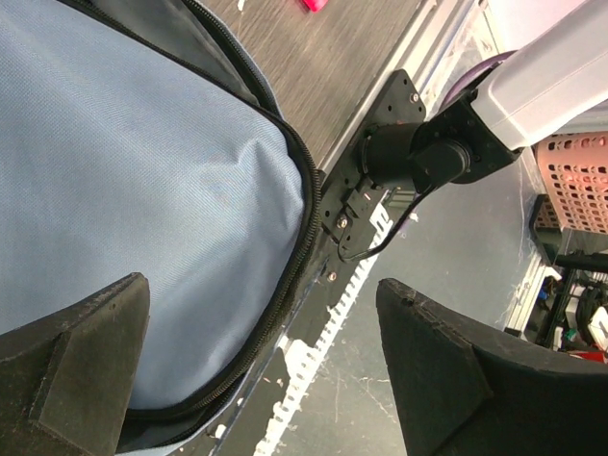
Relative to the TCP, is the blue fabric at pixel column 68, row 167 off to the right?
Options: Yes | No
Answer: No
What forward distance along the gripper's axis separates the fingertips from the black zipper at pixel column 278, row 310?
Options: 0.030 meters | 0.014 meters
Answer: 0.030 meters
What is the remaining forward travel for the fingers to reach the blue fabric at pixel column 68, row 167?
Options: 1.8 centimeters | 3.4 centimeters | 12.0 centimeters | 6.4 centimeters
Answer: 6.4 centimeters
